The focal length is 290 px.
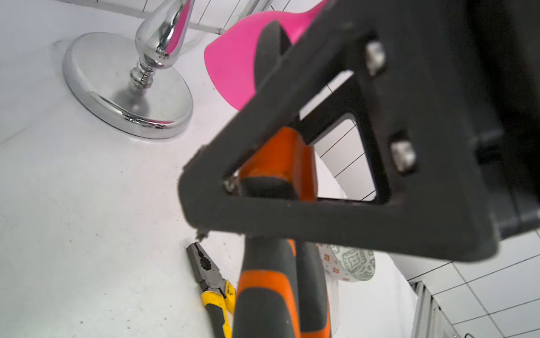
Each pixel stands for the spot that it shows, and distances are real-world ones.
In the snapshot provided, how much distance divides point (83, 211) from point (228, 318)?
0.561ft

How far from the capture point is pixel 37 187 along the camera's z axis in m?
0.276

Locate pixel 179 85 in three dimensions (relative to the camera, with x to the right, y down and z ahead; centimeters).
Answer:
(-12.9, -11.2, 45.5)

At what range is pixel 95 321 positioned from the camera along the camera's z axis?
9.48 inches

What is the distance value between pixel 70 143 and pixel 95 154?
22 mm

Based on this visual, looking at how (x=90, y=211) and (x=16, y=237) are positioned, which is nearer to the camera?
(x=16, y=237)

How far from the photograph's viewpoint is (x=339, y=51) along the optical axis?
0.071 metres

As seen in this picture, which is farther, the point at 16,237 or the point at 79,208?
the point at 79,208

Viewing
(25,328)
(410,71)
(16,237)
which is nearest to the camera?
(410,71)

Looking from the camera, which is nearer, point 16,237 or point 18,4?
point 16,237

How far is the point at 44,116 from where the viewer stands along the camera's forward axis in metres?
0.320

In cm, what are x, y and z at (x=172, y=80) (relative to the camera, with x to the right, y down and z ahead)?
(-13.7, -11.6, 44.7)

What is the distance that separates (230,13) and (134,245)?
58.0cm

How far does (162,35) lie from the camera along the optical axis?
1.195 ft

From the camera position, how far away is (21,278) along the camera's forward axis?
23.1 cm

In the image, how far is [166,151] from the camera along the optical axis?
1.288ft

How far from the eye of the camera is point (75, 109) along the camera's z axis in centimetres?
34.7

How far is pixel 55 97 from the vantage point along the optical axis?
1.117 feet

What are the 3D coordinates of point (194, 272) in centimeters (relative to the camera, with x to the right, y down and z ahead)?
(-8.1, 10.6, 31.3)

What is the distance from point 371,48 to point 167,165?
0.349m

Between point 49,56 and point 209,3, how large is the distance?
1.216ft

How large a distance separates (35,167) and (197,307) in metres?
0.192

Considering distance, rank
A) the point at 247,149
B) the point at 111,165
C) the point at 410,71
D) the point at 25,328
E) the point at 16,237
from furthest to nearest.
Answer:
1. the point at 111,165
2. the point at 16,237
3. the point at 25,328
4. the point at 247,149
5. the point at 410,71
